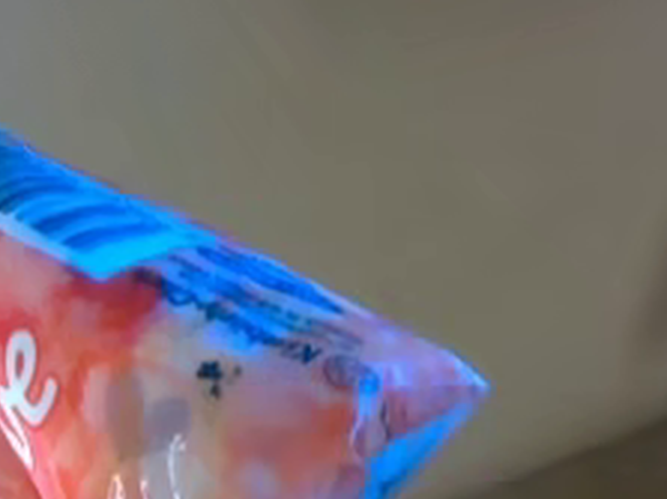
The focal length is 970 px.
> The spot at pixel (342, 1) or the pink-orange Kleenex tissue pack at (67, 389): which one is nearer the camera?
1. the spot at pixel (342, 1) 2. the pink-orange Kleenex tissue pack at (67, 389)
2
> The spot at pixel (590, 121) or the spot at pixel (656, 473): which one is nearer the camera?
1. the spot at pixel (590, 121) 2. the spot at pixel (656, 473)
1
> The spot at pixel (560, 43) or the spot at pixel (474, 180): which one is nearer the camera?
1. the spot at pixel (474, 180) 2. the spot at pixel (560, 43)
2
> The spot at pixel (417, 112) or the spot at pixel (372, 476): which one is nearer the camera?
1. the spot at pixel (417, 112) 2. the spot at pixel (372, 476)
2
